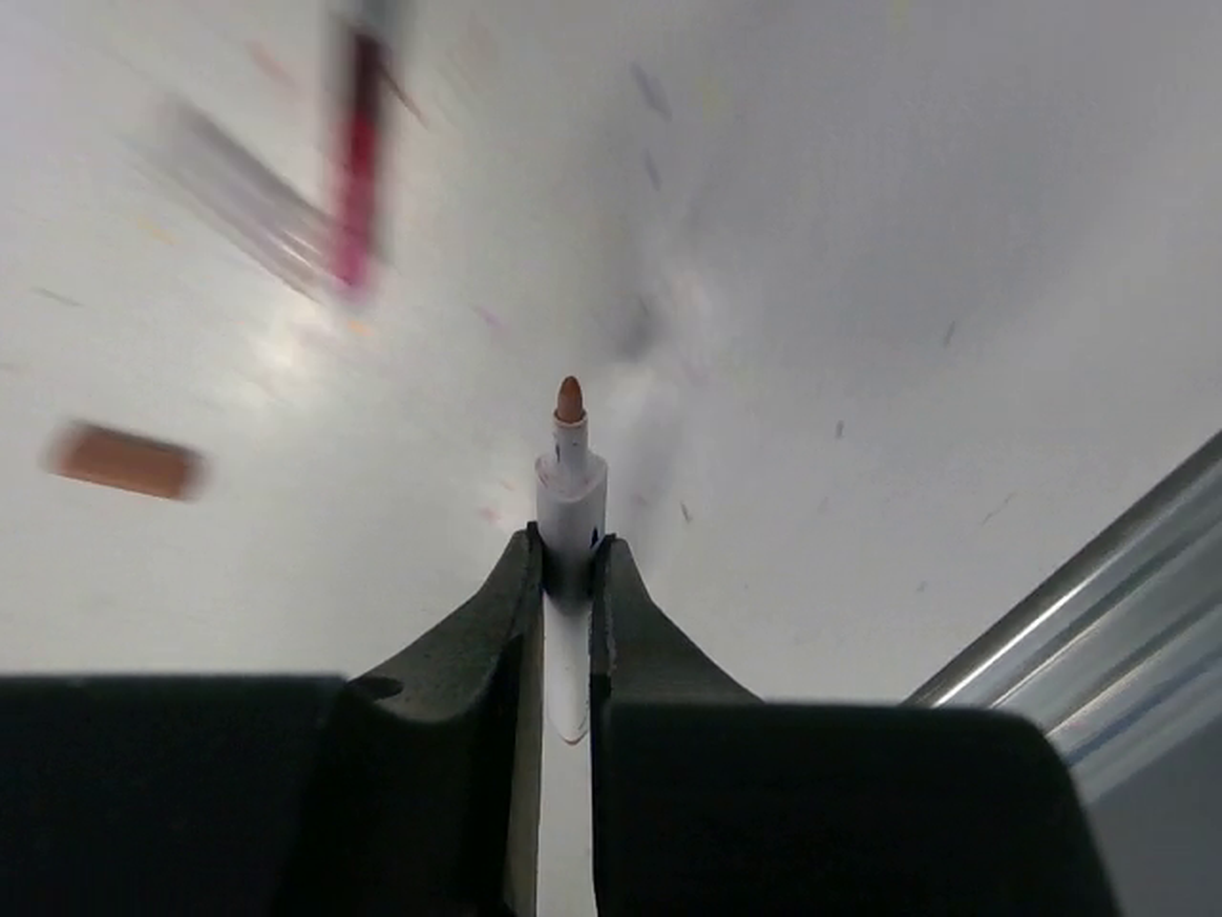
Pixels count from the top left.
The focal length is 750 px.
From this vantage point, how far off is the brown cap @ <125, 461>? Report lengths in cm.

About 19.2 cm.

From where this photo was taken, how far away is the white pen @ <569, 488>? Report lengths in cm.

About 13.1 cm.

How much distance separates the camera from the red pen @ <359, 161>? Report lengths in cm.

About 15.5 cm.

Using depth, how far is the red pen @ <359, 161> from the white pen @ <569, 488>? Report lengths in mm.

About 84 mm.

